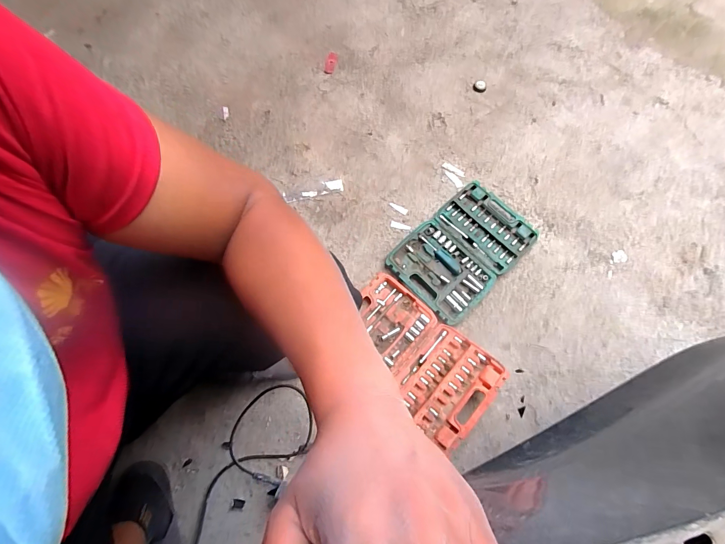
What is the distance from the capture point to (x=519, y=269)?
95.1cm

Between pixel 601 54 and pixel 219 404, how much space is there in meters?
1.761

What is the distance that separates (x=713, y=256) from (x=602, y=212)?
1.069ft

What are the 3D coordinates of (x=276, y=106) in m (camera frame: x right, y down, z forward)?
(-0.275, -0.527, 1.096)

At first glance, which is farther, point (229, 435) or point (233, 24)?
point (233, 24)

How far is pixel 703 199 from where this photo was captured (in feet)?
3.529

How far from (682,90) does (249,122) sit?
1566mm

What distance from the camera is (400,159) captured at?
41.48 inches

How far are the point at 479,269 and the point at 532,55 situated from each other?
0.931 m

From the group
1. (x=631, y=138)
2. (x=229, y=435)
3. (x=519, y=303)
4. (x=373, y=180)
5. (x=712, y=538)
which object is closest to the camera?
(x=712, y=538)

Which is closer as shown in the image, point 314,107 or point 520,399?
point 520,399

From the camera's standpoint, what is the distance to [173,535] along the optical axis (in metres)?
0.675

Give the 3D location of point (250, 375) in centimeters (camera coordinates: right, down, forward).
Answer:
(-24.2, 22.4, 74.5)

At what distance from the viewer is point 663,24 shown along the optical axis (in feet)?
4.595

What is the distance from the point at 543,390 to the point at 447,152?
73.6 cm

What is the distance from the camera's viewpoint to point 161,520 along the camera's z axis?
0.659m

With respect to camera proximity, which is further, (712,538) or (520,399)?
(520,399)

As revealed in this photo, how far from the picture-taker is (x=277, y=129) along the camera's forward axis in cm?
109.9

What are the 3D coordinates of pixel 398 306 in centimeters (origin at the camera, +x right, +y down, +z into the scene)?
(9.3, 8.8, 87.8)

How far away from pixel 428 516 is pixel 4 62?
0.310 metres

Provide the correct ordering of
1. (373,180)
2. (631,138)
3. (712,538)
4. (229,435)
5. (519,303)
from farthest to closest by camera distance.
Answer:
(631,138), (373,180), (519,303), (229,435), (712,538)

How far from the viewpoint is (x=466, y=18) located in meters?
1.302

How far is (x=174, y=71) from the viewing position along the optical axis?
1086mm
